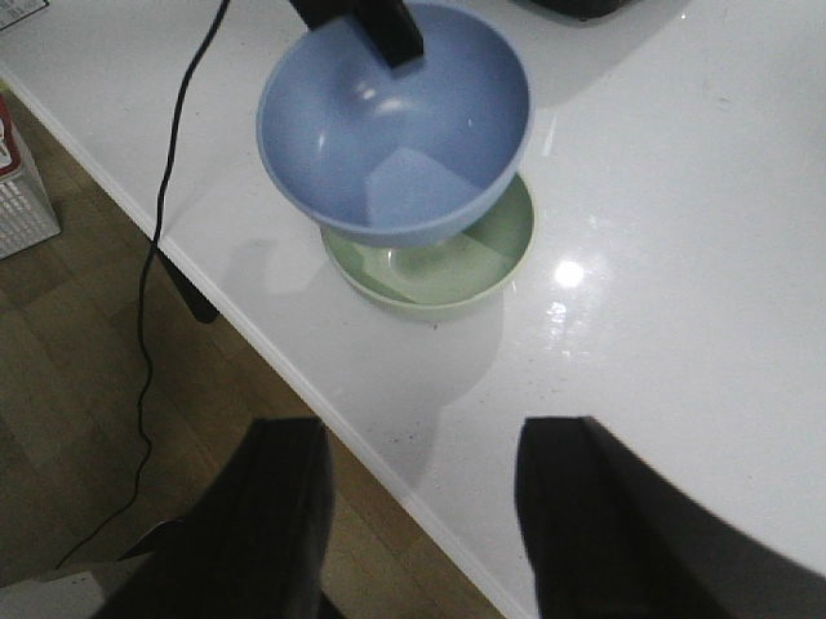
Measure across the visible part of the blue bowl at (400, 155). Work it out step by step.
Real size ≈ 13.3 cm
Edge pixels: (262, 158), (529, 98)
Size in pixels = √((529 - 262)² + (158 - 98)²) = 274 px
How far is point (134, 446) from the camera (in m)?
1.18
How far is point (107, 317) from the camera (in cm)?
131.2
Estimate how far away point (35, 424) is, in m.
1.20
